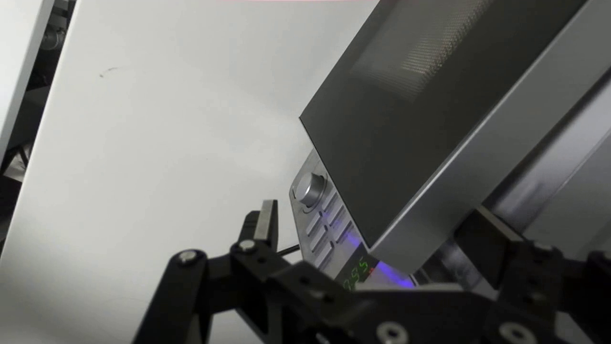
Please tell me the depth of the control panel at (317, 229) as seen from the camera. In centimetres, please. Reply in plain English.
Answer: The depth of the control panel at (317, 229) is 27.2 centimetres.
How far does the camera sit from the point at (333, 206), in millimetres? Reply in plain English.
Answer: The camera is separated from the point at (333, 206) by 266 millimetres.
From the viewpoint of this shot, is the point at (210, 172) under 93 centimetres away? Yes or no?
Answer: Yes.
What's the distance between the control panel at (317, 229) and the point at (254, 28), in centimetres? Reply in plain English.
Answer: Going straight from the control panel at (317, 229) to the point at (254, 28) covers 21.2 centimetres.
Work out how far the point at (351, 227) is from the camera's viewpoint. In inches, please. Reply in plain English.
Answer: The distance between the lens and the point at (351, 227) is 8.9 inches.
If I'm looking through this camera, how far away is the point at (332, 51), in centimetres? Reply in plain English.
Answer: The distance from the camera to the point at (332, 51) is 35.1 centimetres.
